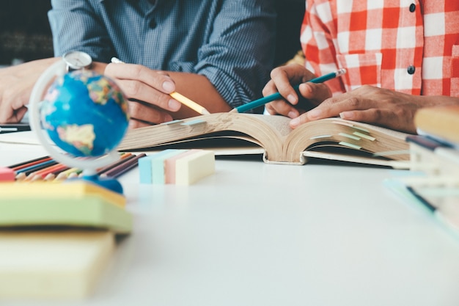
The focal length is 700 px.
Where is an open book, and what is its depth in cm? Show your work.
Location: (276, 139)
Endpoints: (129, 132), (406, 145)
Size in the image = sqrt((406 - 129)**2 + (145 - 132)**2) = 277 px
True size ~ 36.9 cm
Distance from the camera = focal length * true size / size in the image = 700 * 36.9 / 277 = 93.2 cm
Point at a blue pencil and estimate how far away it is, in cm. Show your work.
Location: (279, 97)
Endpoints: (232, 110), (345, 70)
Size in the image = sqrt((345 - 232)**2 + (110 - 70)**2) = 120 px
True size ~ 18.3 cm
Distance from the camera = focal length * true size / size in the image = 700 * 18.3 / 120 = 106.8 cm
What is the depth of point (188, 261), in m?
0.588
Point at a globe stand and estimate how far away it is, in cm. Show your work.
Location: (55, 153)
Endpoints: (36, 83), (119, 193)
Size in the image = sqrt((119 - 36)**2 + (193 - 83)**2) = 138 px
True size ~ 13.9 cm
Distance from the camera = focal length * true size / size in the image = 700 * 13.9 / 138 = 70.5 cm
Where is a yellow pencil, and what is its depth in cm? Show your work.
Location: (177, 96)
Endpoints: (111, 58), (210, 113)
Size in the image = sqrt((210 - 111)**2 + (113 - 58)**2) = 113 px
True size ~ 16.5 cm
Distance from the camera = focal length * true size / size in the image = 700 * 16.5 / 113 = 102.2 cm
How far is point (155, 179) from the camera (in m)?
0.803
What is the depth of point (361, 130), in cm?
89.7
